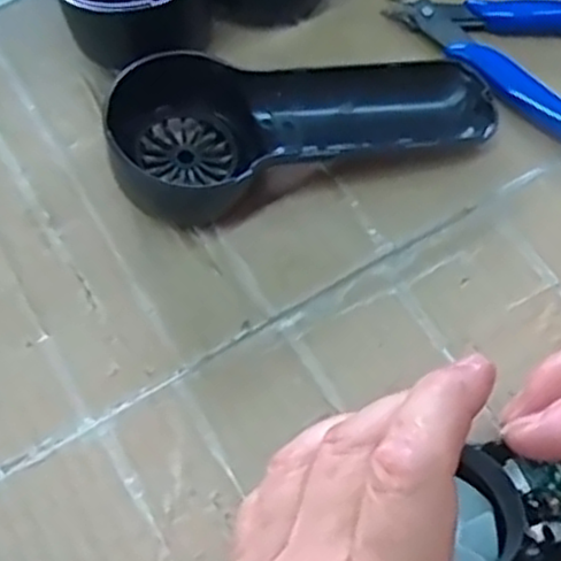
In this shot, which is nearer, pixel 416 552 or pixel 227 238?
pixel 416 552

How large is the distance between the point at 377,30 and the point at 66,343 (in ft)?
0.620

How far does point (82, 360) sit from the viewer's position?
0.298 meters

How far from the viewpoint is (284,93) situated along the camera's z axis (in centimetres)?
32.2

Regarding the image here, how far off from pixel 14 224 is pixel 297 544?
0.571 feet

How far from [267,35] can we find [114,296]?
13.5cm

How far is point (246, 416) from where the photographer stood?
11.35 inches

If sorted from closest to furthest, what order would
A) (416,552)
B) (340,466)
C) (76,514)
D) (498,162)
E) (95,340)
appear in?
(416,552) → (340,466) → (76,514) → (95,340) → (498,162)

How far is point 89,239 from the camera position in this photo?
0.317 m

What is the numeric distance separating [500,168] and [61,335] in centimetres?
18.5

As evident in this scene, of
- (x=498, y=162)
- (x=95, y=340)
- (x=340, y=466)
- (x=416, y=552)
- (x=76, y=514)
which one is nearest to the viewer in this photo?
(x=416, y=552)

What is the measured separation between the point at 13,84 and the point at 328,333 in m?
0.173

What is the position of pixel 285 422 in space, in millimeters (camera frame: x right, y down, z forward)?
(2, 50, 287)

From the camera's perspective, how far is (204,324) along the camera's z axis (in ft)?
1.000

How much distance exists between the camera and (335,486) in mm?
218

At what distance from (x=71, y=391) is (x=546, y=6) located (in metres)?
0.255

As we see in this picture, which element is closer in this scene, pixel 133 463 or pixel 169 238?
pixel 133 463

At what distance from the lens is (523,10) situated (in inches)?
13.88

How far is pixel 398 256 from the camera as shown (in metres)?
0.315

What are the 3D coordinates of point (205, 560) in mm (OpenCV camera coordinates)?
(-25, 91, 268)

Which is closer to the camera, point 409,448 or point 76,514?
point 409,448

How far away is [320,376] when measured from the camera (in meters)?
0.295

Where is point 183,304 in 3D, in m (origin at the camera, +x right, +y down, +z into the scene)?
(-0.037, 0.009, 0.308)
